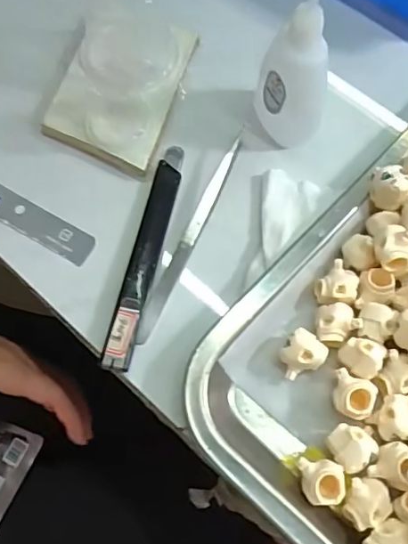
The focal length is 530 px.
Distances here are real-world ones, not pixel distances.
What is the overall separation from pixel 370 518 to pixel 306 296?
0.354 feet

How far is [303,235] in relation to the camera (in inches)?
11.02

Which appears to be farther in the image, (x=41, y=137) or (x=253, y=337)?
(x=41, y=137)

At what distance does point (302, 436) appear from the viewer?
10.20 inches

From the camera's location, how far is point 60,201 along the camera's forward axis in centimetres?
30.0

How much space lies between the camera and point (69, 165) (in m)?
0.310

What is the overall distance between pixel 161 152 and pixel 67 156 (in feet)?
0.182

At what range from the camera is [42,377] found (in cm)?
36.4

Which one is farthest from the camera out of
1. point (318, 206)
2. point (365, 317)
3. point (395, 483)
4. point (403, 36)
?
point (403, 36)

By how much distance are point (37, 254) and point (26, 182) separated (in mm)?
44

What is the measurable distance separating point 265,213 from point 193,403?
0.115 metres

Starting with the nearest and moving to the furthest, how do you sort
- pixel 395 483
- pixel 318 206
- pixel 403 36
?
pixel 395 483, pixel 318 206, pixel 403 36

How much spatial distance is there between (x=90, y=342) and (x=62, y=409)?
116mm

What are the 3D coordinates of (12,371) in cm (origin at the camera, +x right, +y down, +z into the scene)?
(-12.8, 6.7, 35.8)

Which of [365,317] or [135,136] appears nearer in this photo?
[365,317]

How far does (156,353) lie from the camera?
0.273m

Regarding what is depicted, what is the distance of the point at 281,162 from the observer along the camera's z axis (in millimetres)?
312

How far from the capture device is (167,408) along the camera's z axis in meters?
0.264

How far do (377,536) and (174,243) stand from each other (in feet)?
0.556

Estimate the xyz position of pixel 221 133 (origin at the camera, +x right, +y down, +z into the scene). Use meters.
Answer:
(0.011, -0.084, 0.321)

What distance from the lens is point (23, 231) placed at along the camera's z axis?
0.297 m

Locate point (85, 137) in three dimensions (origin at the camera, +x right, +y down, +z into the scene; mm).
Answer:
(-69, -78, 307)
